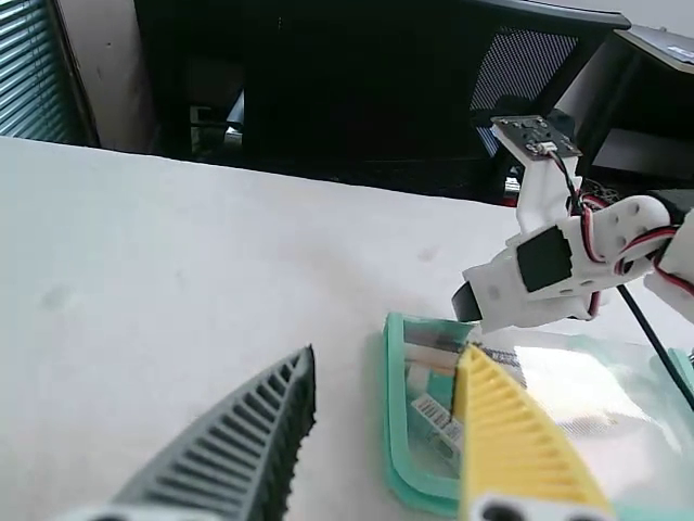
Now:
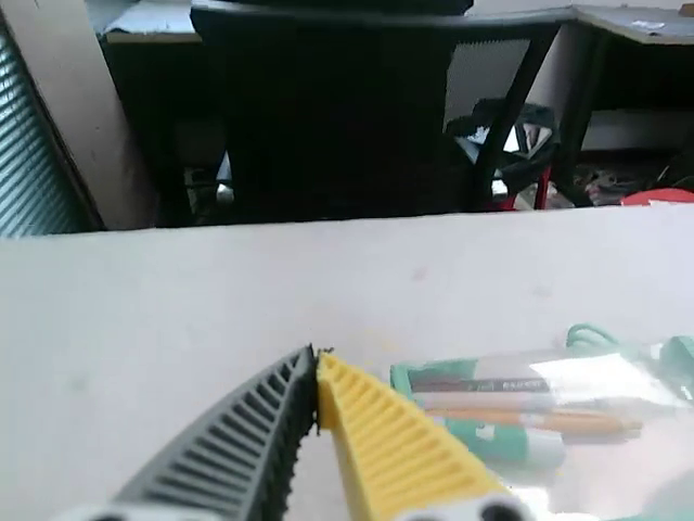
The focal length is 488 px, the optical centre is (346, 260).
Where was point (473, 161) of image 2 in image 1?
[491, 153]
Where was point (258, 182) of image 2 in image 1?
[269, 132]
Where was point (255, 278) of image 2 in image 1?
[253, 229]
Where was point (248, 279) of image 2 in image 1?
[246, 229]
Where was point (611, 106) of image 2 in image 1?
[628, 128]
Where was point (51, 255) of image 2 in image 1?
[42, 164]
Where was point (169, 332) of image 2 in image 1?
[156, 268]
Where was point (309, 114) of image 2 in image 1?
[336, 70]
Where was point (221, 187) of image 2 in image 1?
[230, 129]
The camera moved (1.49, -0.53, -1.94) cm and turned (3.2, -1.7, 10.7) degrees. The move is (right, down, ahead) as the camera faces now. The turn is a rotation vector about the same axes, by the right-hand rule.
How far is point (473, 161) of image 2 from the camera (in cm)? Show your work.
Match in image 1: (491, 153)
Lens distortion: small
With the camera's turn undone = (491, 153) rotated by (-3.2, 1.7, -10.7) degrees = (485, 154)
Parallax in x = 485 - 473 = 12 px
Pixels from centre = 485 - 346 = 139 px
Depth = (focal length * move right - pixels from centre * move ahead) / parallax = (488 * 1.49 - 139 * (-1.94)) / 12 = (727.12 - (-269.66)) / 12 = 996.78 / 12 = 83.1 cm
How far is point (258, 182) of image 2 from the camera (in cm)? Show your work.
Match in image 1: (269, 132)
Lens distortion: small
With the camera's turn undone = (269, 132) rotated by (-3.2, 1.7, -10.7) degrees = (265, 176)
Parallax in x = 265 - 258 = 7 px, too small to triangulate
Estimated depth: about 78.1 cm
